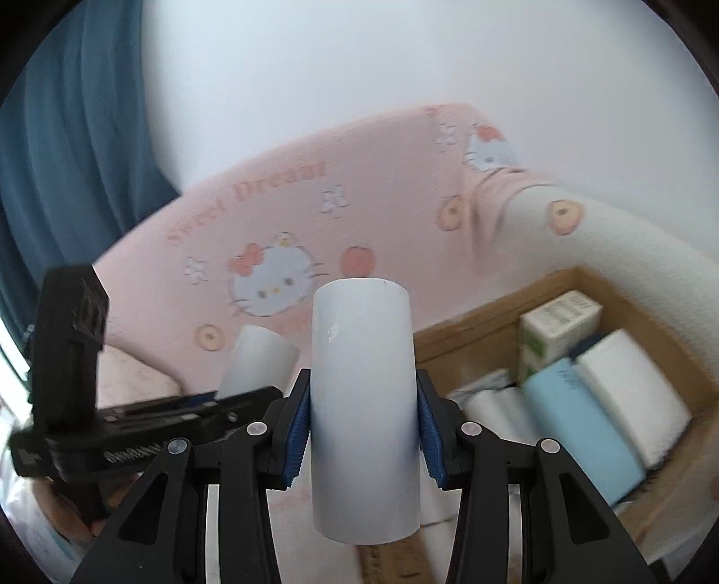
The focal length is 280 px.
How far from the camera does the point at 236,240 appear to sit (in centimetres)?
47.5

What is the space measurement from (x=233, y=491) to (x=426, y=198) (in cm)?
56.4

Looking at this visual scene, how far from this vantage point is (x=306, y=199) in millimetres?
477

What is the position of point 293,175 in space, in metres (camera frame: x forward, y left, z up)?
(0.453, 0.120, 0.222)

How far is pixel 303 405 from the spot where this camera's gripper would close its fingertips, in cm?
3.9

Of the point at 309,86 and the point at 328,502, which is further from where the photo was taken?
the point at 309,86

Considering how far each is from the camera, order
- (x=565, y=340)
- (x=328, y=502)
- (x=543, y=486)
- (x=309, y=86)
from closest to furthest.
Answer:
1. (x=543, y=486)
2. (x=328, y=502)
3. (x=565, y=340)
4. (x=309, y=86)

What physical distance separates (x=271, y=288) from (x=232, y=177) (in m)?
0.23

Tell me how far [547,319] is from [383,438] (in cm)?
24.2

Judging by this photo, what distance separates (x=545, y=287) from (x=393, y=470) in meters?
0.27

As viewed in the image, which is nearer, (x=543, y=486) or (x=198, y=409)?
(x=543, y=486)

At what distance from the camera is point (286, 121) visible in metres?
0.46

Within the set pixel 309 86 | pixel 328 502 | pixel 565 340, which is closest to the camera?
pixel 328 502

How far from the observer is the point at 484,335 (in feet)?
0.89

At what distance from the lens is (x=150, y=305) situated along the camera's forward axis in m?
0.47

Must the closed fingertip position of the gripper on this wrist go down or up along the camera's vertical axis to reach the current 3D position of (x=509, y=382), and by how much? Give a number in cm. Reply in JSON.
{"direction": "down", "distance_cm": 6.6}

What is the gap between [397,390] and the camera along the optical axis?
0.322 ft

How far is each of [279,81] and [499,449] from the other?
0.64 meters

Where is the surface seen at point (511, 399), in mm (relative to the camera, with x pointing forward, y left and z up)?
(269, -172, -114)

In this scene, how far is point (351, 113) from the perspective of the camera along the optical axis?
478mm

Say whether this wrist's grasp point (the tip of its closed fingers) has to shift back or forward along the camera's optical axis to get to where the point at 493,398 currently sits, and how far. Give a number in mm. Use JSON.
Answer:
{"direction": "forward", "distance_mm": 153}

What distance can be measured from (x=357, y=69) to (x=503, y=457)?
25.57 inches

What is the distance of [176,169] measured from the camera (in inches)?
17.86

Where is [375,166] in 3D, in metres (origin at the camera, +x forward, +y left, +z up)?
(0.483, -0.028, 0.253)

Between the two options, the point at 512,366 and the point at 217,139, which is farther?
the point at 217,139

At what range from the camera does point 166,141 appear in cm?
42.2

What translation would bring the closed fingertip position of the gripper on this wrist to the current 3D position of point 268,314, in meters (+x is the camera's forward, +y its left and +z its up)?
(0.421, 0.190, 0.007)
